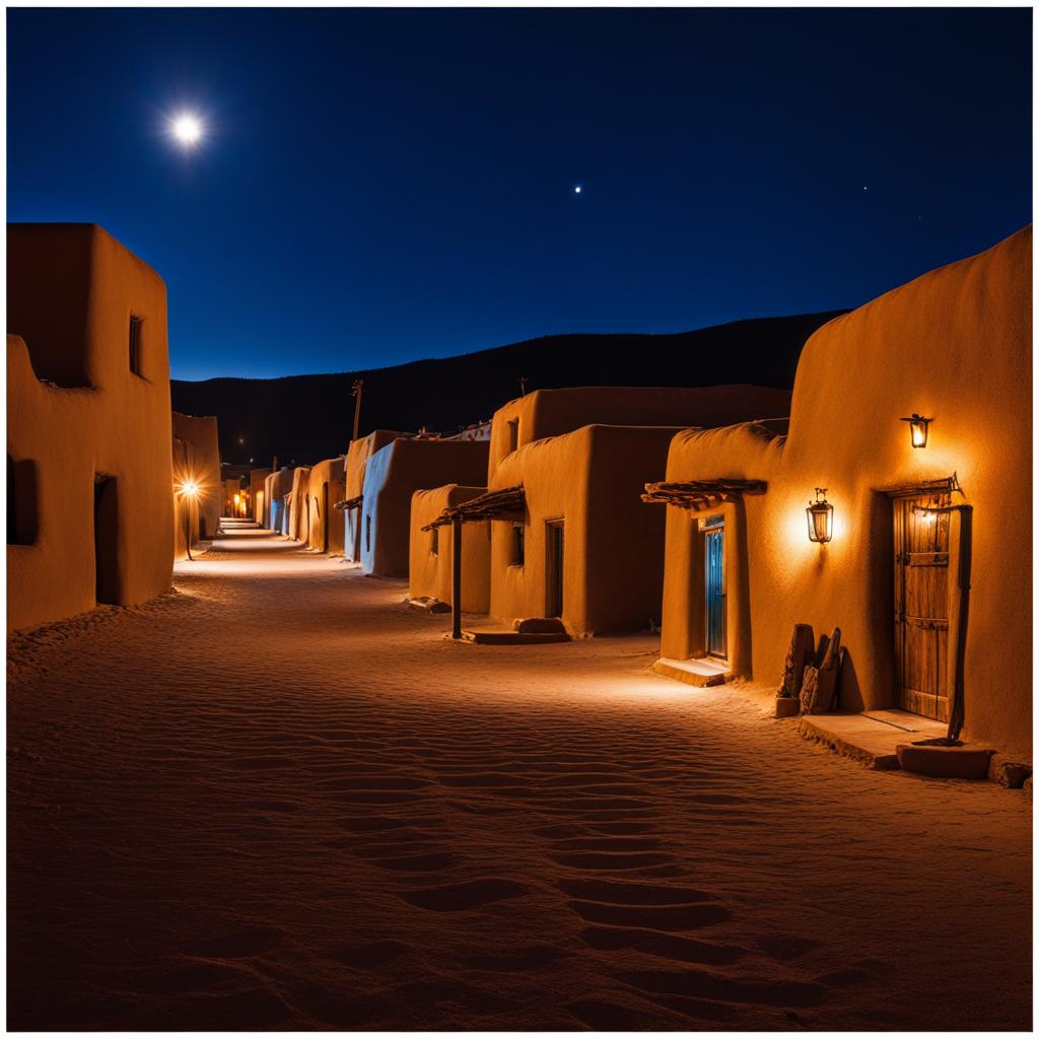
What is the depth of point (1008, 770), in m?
6.508
